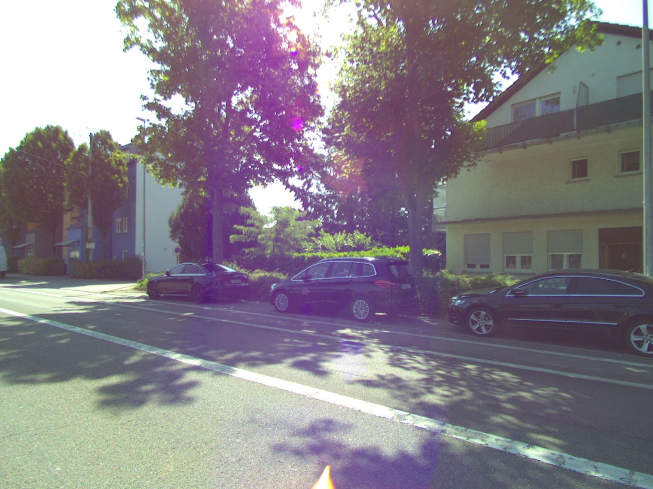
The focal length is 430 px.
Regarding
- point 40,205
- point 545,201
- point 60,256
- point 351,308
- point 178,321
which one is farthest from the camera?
point 60,256

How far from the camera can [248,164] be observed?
19691 mm

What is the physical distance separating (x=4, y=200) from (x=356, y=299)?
47363 mm

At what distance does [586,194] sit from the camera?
17.0 meters

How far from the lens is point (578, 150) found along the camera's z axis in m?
17.2

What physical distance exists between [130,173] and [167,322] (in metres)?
28.5

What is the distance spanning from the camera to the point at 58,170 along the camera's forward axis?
1444 inches

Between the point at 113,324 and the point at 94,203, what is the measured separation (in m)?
24.9

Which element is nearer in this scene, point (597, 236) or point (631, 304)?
point (631, 304)

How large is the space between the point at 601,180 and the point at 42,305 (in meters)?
20.1

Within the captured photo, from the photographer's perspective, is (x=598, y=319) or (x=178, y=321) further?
(x=178, y=321)

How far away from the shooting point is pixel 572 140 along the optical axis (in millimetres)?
16637

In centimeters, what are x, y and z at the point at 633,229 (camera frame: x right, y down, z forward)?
(1085, -53, 1594)

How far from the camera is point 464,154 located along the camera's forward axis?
38.4 feet

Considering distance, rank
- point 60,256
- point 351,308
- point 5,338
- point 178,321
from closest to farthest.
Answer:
point 5,338 → point 178,321 → point 351,308 → point 60,256

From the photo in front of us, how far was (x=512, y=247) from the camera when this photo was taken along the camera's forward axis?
62.2 feet

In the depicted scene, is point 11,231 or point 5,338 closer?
point 5,338

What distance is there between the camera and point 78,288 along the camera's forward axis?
24055mm

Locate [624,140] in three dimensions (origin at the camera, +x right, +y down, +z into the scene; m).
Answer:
(10.71, -3.62, 16.20)

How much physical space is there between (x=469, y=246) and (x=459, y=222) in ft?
5.27

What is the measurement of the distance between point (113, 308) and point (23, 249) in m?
47.8

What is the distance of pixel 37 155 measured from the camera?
35.5 metres

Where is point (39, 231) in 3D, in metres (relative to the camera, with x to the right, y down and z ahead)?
(-28.99, -1.28, 41.57)
